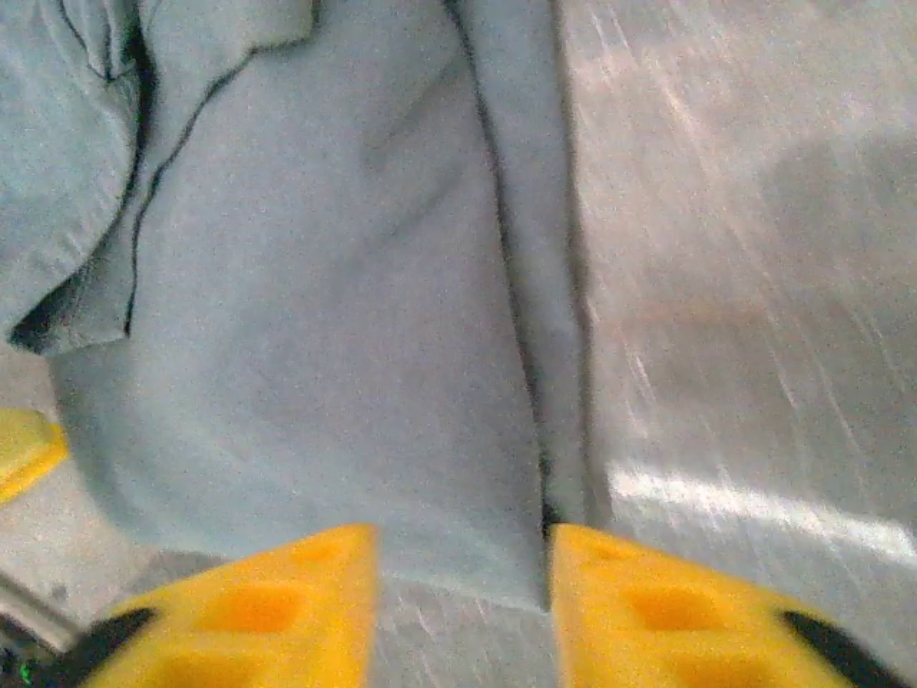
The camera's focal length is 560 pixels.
fingertips to the cloth at (x=323, y=237), forward component along the gripper's pointing direction only? Round it. Spell it out.
Eight centimetres.
To point directly at the cloth at (x=323, y=237), which way does the arm need to shift in the wrist camera view, upward or downward?
Up.
Relative to where the hand is now, is the cloth at (x=323, y=237) left or right?
Left.
